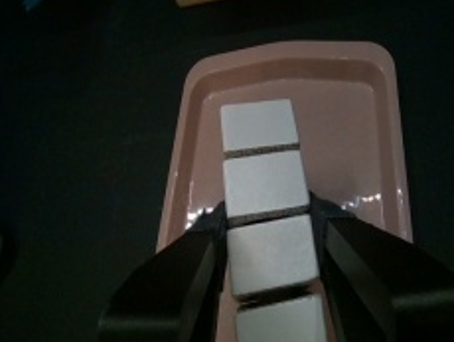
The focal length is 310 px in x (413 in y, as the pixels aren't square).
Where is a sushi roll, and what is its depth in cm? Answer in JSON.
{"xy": [269, 250], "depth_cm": 12.2}
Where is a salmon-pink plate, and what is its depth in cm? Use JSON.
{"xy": [376, 141], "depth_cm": 19.9}
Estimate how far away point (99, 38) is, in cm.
28.0
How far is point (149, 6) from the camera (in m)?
0.28
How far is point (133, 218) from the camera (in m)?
0.21
